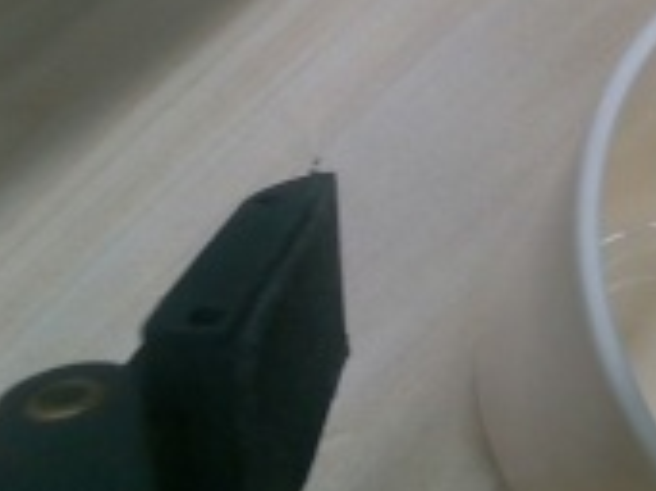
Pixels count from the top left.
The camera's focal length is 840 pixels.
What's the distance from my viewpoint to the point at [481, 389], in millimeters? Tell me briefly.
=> The point at [481, 389] lies at roughly 168 millimeters from the camera.
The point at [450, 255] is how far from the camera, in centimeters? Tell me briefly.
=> Seen from the camera, the point at [450, 255] lies at a depth of 17.9 centimeters.
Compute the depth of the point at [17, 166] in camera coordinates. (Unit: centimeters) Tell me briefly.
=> Looking through the camera, the point at [17, 166] is about 18.9 centimeters away.
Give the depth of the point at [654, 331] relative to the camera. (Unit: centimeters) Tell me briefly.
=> The point at [654, 331] lies at roughly 17.0 centimeters from the camera.
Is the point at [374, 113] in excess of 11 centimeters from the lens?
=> yes
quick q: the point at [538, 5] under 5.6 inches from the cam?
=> no
